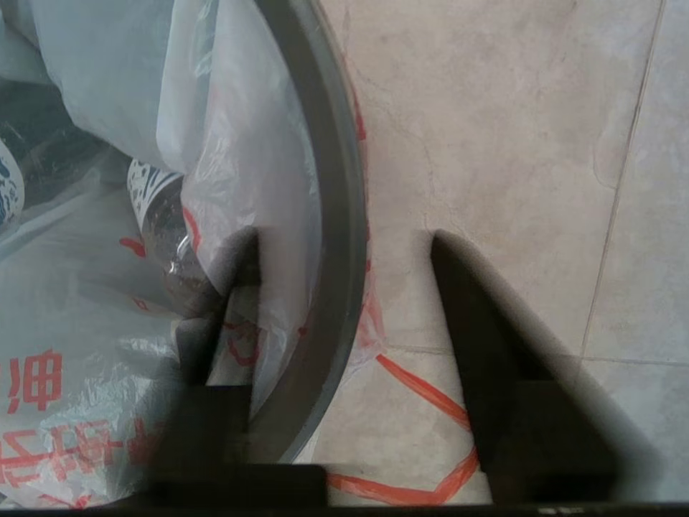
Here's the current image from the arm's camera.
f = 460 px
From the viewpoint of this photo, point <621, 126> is 38.3 cm away.
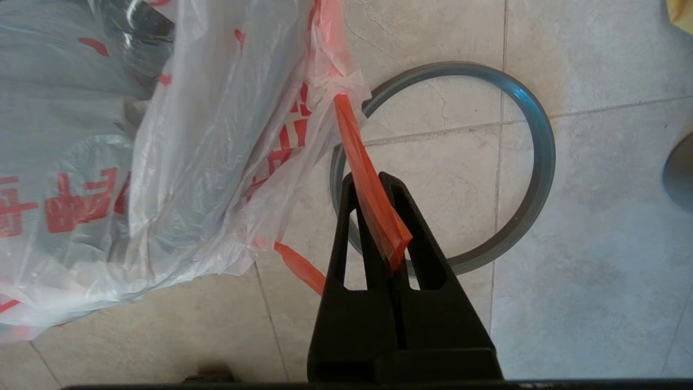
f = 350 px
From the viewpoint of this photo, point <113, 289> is 10.1 cm away.
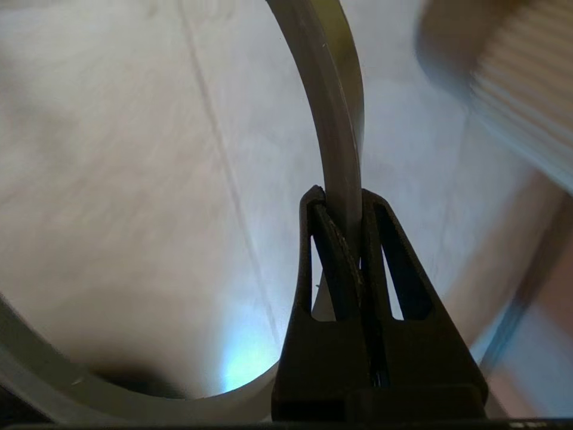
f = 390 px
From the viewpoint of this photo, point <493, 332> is 89.3 cm away.
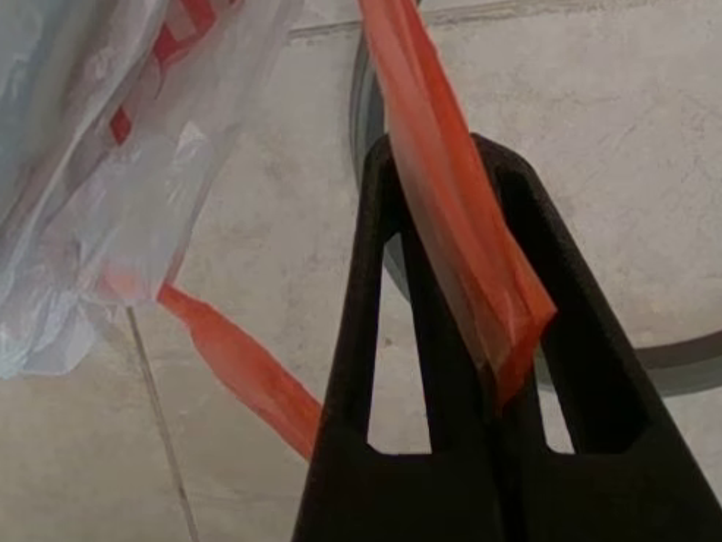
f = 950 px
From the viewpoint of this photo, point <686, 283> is 41.9 cm away.
